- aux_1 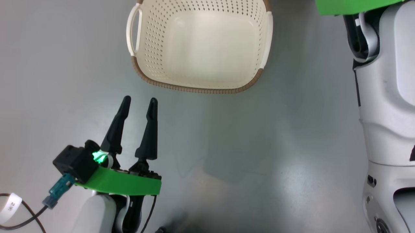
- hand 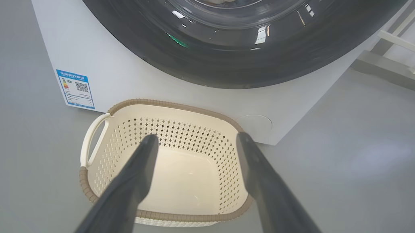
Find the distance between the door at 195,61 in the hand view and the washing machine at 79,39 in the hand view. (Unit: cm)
21.2 centimetres
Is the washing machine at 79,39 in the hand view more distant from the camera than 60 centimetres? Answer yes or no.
No
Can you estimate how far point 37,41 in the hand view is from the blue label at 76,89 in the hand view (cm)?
32.9 centimetres
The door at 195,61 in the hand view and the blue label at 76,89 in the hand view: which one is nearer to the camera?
The door
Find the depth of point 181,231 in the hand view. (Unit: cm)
37.9 centimetres
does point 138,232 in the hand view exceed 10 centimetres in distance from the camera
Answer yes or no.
Yes
